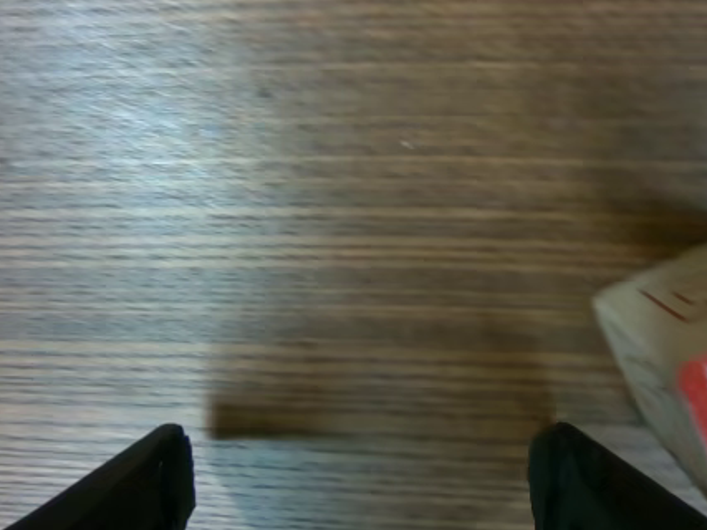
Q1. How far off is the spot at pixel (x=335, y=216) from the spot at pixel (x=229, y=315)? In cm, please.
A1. 2.8 cm

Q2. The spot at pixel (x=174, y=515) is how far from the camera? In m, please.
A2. 0.088 m

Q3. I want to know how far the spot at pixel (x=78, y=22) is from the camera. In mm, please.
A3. 94 mm

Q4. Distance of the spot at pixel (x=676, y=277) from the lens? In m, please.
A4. 0.080 m

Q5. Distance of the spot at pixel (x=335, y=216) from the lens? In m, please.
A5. 0.094 m

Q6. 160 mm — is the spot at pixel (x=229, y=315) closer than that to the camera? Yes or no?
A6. Yes

